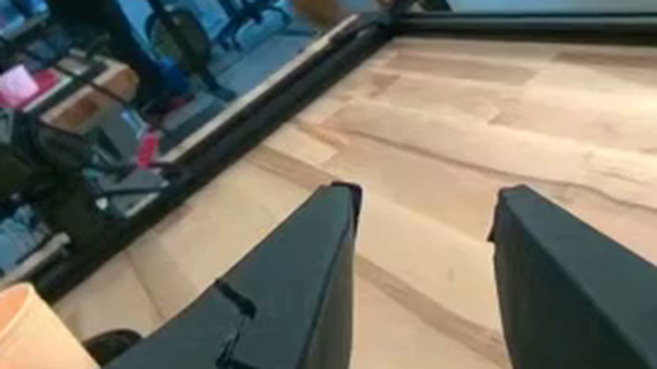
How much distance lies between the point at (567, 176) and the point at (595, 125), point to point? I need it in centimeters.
4.7 centimeters
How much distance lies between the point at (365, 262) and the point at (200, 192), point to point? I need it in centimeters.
31.2 centimeters
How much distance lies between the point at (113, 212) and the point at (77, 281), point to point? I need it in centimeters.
7.0 centimeters
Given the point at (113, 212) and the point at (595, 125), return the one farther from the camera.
the point at (113, 212)
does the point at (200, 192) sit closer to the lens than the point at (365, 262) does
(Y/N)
N
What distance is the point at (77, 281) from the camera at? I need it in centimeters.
74.4 centimeters
